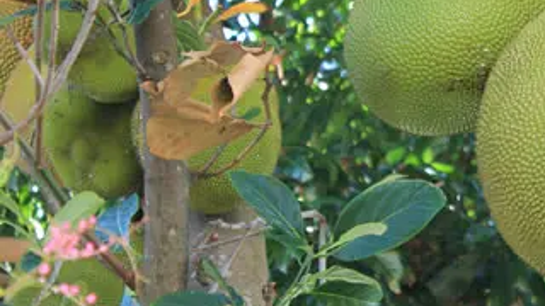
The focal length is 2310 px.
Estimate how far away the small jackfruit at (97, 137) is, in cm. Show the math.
Edge pixels: (76, 89), (76, 193)
True size ≈ 11.8 cm
Apparent size = 193 - 89 = 104 px
Distance from the camera = focal length × true size / apparent size = 2310 × 11.8 / 104 = 262.1 cm
